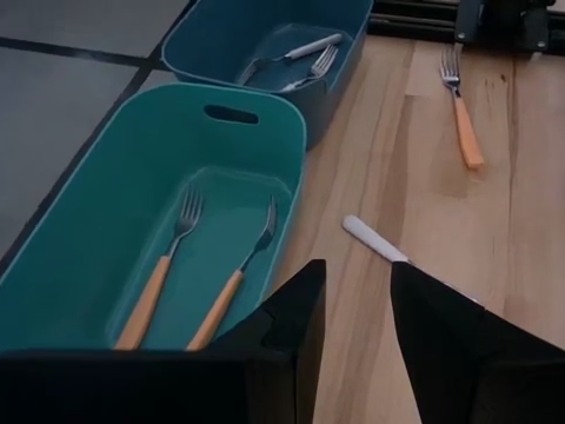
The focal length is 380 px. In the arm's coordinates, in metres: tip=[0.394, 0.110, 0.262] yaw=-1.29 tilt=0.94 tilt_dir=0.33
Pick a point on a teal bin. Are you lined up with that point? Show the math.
Teal bin: at (212, 139)
Where the gripper would land if it went straight down: (366, 409)
Offset right in the picture ≈ -0.157 m
Offset up in the picture ≈ 0.264 m
Picture right, in the arm's axes = (cos(yaw), sin(yaw)) = (cos(-1.29), sin(-1.29)) = (0.277, -0.961)
Picture up, in the arm's axes = (-sin(yaw), cos(yaw)) = (0.961, 0.277)
Move = offset right × picture right + offset up × picture up = -0.157 × (0.277, -0.961) + 0.264 × (0.961, 0.277) = (0.210, 0.224) m
Goal = tip + move = (0.394, 0.110) + (0.210, 0.224) = (0.604, 0.334) m
Length of the move = √(0.210² + 0.224²) = 0.307 m
Lined up (within 0.02 m)? 0.307 ≥ 0.02, so no
